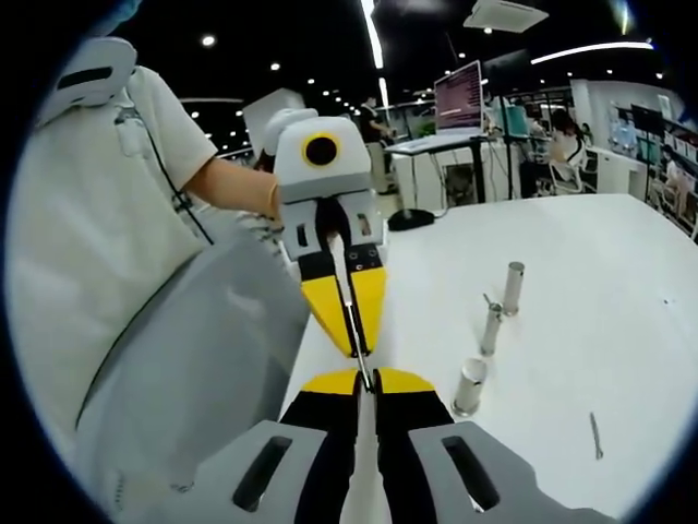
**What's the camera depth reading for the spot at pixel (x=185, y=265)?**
approx. 9.2in

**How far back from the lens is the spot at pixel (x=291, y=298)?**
approx. 13.5in

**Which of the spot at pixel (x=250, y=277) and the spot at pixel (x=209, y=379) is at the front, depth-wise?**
the spot at pixel (x=209, y=379)

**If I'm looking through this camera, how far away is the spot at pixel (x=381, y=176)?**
approx. 144.2in

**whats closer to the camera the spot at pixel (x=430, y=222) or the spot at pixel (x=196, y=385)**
the spot at pixel (x=196, y=385)

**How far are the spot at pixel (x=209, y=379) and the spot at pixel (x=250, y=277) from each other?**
approx. 5.9in

